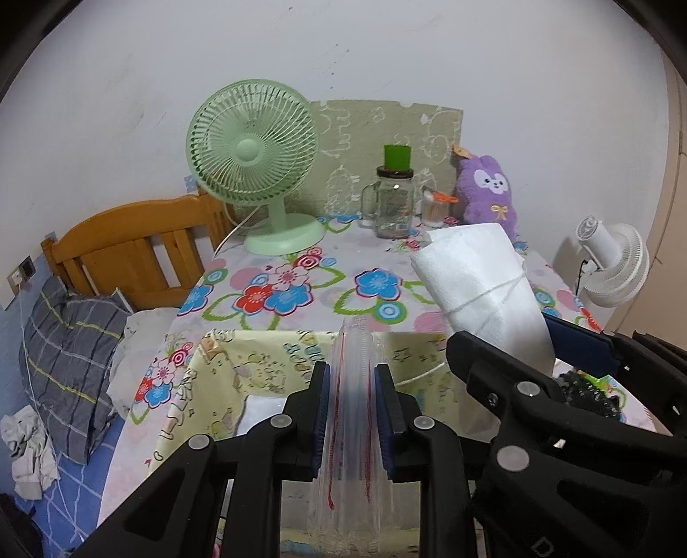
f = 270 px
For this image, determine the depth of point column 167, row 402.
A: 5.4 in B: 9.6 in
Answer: B
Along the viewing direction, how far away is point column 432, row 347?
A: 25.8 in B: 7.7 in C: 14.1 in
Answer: B
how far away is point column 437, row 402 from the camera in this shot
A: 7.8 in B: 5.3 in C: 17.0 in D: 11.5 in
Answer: A
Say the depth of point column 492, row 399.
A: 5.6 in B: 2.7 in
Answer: B
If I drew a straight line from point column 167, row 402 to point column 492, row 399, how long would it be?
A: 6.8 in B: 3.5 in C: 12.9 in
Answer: C
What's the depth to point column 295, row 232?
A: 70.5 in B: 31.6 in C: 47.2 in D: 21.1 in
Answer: D
